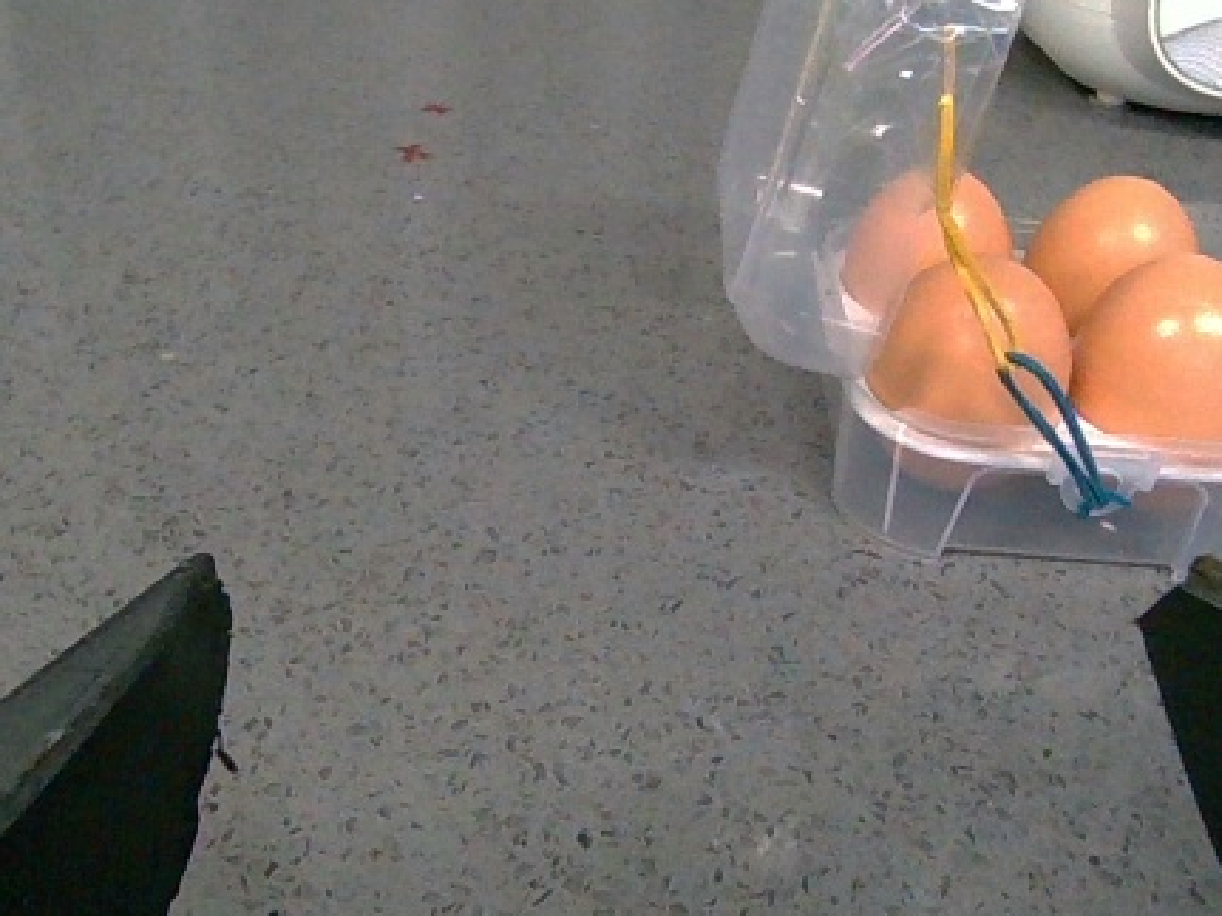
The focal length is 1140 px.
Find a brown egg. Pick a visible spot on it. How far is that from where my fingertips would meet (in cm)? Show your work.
Where the fingertips would meet: pixel (686, 598), depth ≈ 10.2 cm
Brown egg: pixel (1178, 350), depth ≈ 22.8 cm
Ahead = object depth - fingertip depth = 22.8 - 10.2 = 12.6 cm
Right of the fingertips ≈ 11.1 cm
Down from the fingertips ≈ -2.3 cm
Straight-line distance = √(ahead² + right² + down²) = √(12.6² + 11.1² + (-2.3)²) = 16.9 cm
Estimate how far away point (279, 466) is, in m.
0.265
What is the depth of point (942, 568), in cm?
24.7
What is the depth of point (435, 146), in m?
0.433
